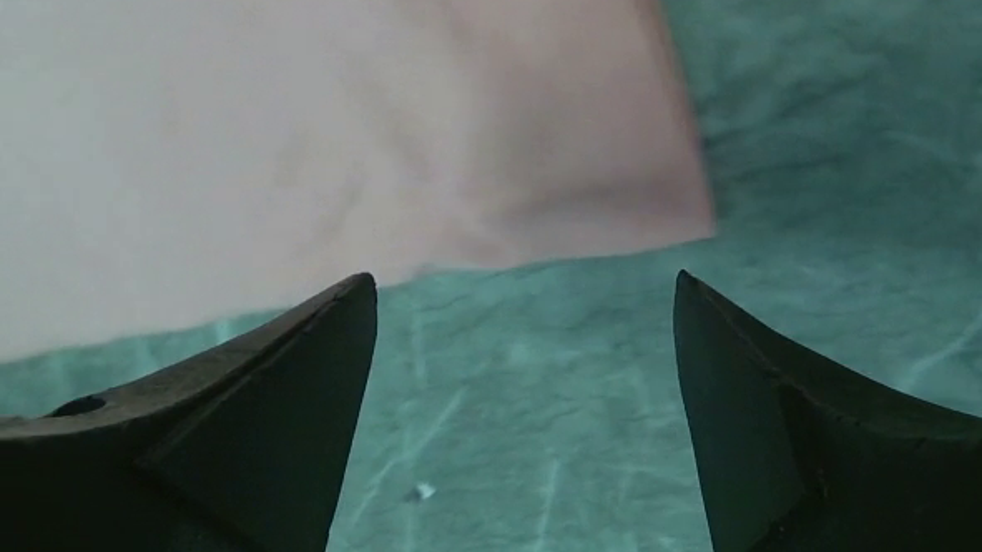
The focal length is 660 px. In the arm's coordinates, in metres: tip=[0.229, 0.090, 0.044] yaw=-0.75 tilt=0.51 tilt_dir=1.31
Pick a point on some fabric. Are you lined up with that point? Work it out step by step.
Fabric: pixel (311, 52)
Where the gripper would land: (560, 223)
Gap right in the picture ≈ -0.071 m
Gap up in the picture ≈ 0.045 m
Picture right, in the arm's axes = (cos(yaw), sin(yaw)) = (cos(-0.75), sin(-0.75)) = (0.732, -0.682)
Picture up, in the arm's axes = (-sin(yaw), cos(yaw)) = (0.682, 0.732)
Move = gap right × picture right + gap up × picture up = -0.071 × (0.732, -0.682) + 0.045 × (0.682, 0.732) = (-0.021, 0.081) m
Target = tip + move = (0.229, 0.090) + (-0.021, 0.081) = (0.208, 0.171) m
Length of the move = √((-0.021)² + 0.081²) = 0.084 m
Lined up (within 0.02 m)? 0.084 ≥ 0.02, so no
